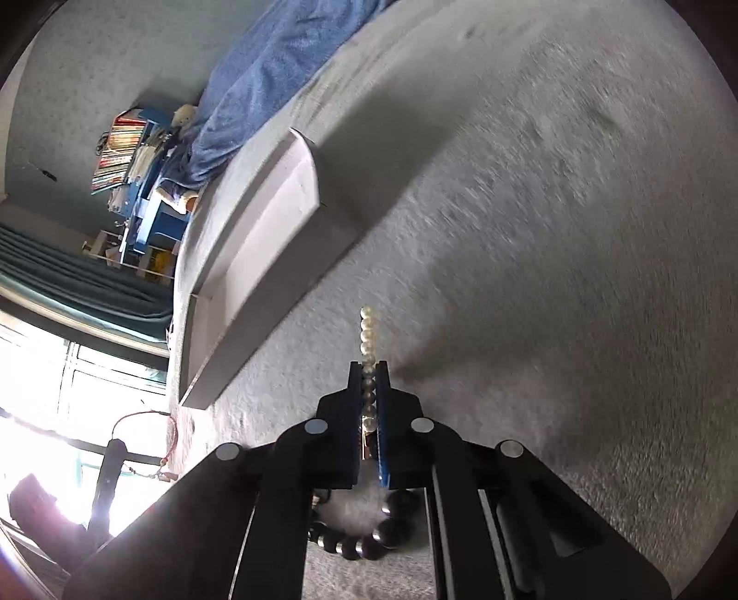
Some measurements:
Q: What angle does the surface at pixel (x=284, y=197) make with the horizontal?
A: ~3 degrees
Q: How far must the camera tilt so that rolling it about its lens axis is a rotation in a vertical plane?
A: ~42 degrees
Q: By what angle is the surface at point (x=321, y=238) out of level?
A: ~89 degrees
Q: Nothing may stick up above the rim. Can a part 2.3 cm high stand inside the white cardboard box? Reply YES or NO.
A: YES
